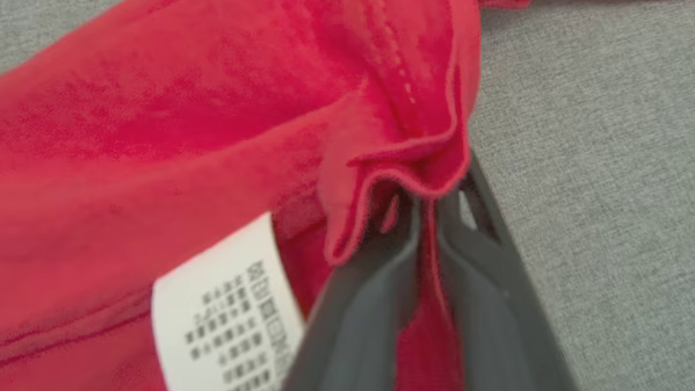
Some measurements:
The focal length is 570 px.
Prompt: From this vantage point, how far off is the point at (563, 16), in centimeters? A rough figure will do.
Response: It's roughly 20 cm from the lens.

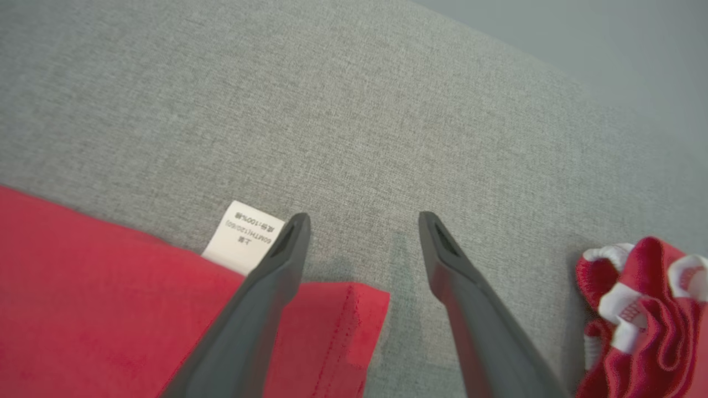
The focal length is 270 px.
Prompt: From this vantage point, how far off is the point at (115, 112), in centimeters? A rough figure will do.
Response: It's roughly 13 cm from the lens.

